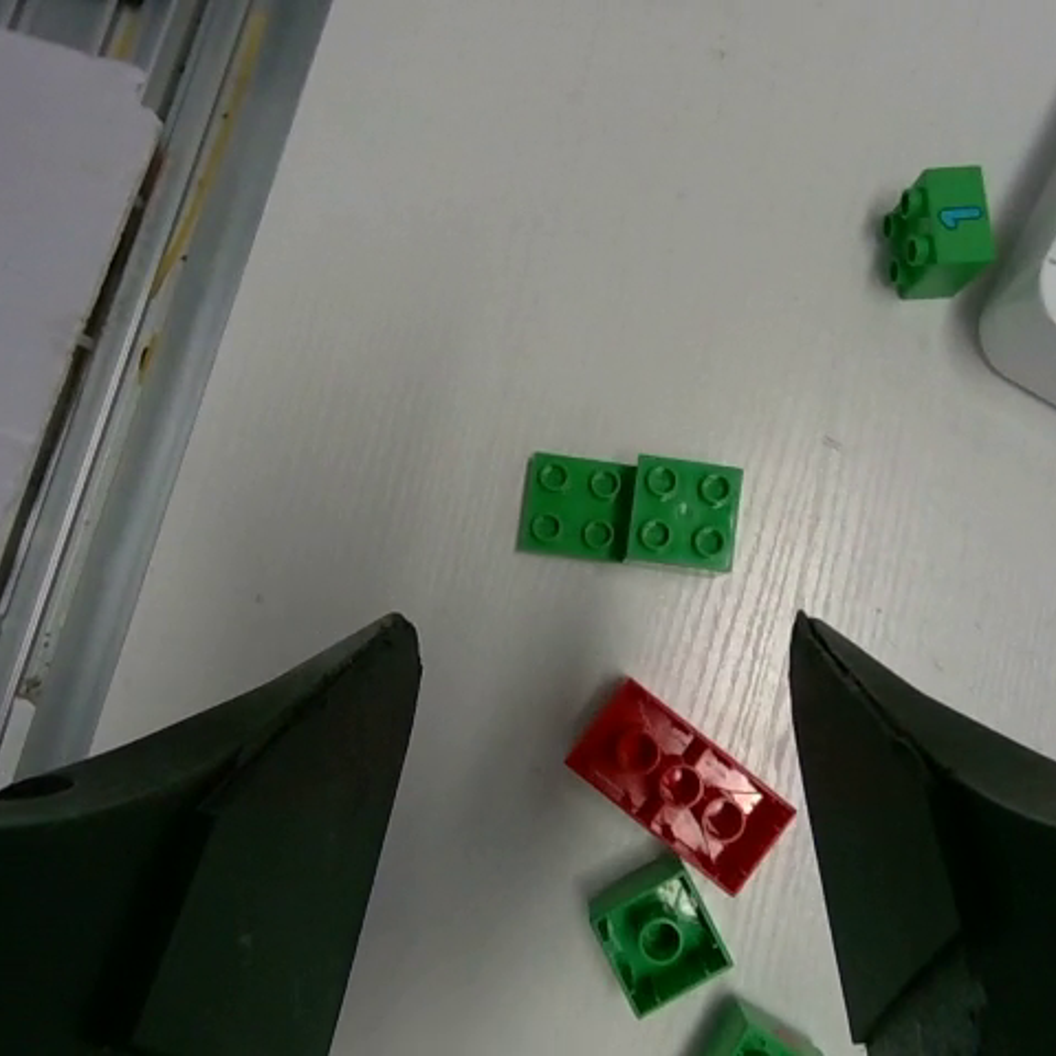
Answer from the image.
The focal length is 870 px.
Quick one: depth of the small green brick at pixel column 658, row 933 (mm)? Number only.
253

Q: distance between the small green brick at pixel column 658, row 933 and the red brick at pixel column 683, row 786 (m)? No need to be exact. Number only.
0.04

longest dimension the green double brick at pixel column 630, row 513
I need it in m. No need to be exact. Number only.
0.07

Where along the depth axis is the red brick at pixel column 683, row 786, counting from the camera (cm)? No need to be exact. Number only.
25

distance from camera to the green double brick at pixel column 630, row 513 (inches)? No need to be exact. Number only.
11

